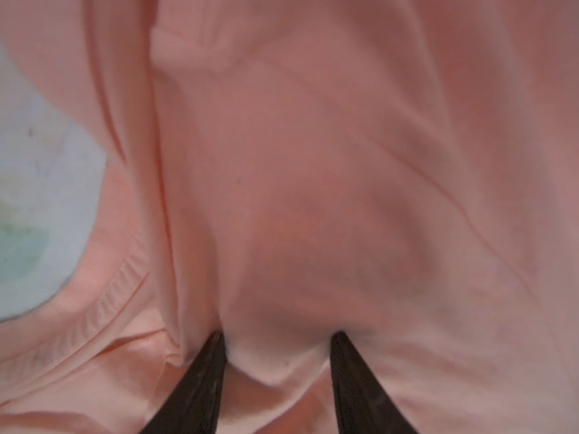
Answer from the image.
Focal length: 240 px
(1) What's the length of the vector from pixel <548, 195> to pixel <16, 132>? Answer in inches.
Solution: 6.7 inches
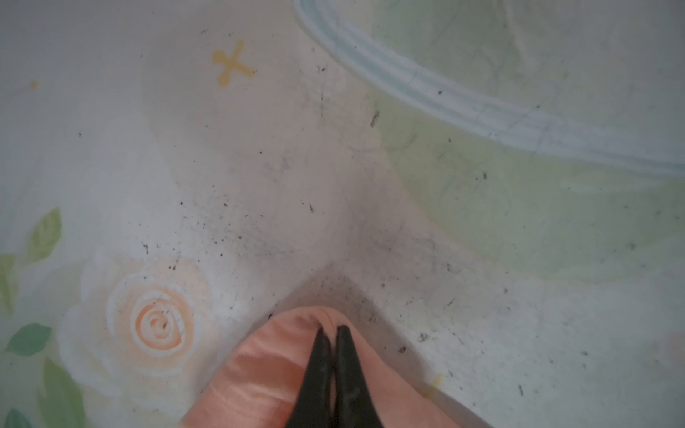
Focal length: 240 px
(2) What's the length of the vector from pixel <405, 155> to pixel <308, 227>? Answer in inches.
Solution: 2.3 inches
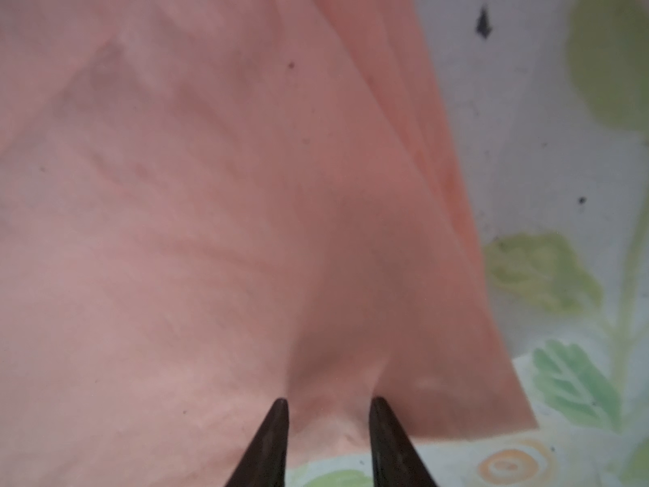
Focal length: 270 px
(3) What's the length of the vector from pixel <484, 108> to pixel <123, 299>? Answer in inches.
Solution: 4.9 inches
